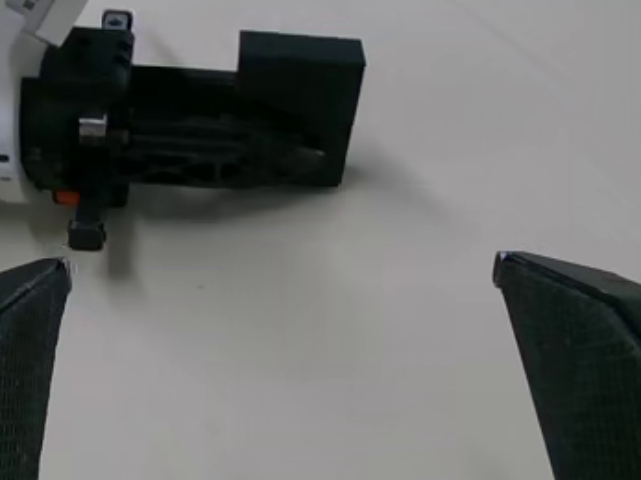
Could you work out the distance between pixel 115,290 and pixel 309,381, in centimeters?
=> 8 cm
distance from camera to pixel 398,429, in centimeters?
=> 22 cm
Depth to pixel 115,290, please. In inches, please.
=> 10 in
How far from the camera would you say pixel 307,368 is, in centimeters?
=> 23 cm
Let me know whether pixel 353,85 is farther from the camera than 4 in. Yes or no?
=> yes
